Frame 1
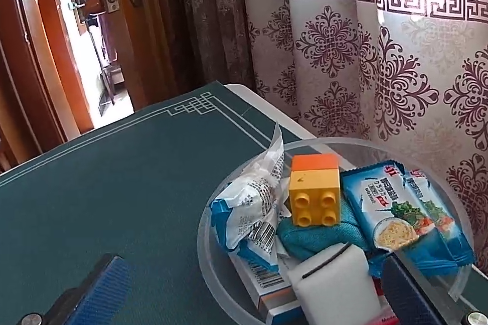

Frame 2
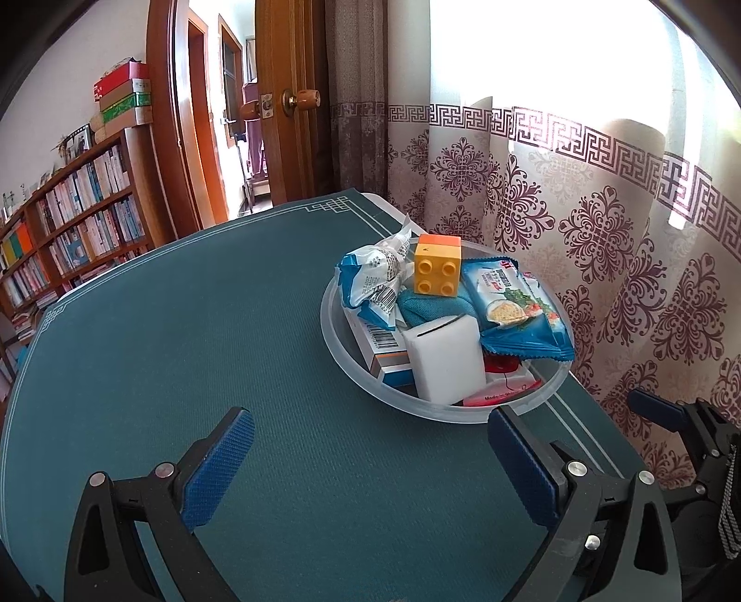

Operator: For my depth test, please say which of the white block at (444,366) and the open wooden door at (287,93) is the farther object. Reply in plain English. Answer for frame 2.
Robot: the open wooden door
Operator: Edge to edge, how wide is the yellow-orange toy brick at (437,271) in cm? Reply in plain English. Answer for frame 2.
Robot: That'd be about 3.1 centimetres.
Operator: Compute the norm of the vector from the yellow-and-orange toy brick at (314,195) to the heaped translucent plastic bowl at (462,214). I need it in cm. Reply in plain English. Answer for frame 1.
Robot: About 14.5 centimetres, straight-line.
